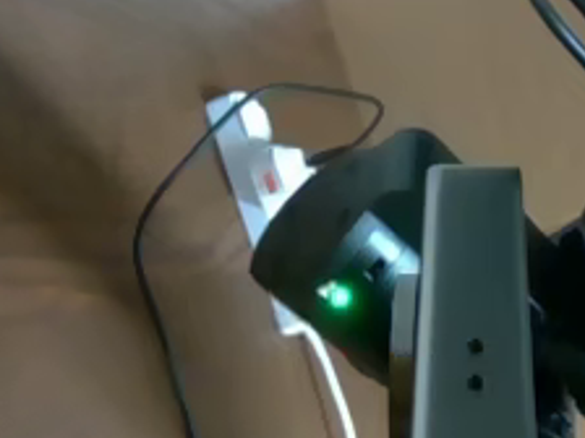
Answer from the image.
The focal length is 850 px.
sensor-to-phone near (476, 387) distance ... 8.3 cm
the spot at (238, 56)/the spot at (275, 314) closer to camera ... The spot at (275, 314)
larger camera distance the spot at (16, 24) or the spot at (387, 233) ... The spot at (16, 24)
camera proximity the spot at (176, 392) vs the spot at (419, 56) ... The spot at (176, 392)
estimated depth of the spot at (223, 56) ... 81.9 cm
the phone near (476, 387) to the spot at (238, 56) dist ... 79.1 cm
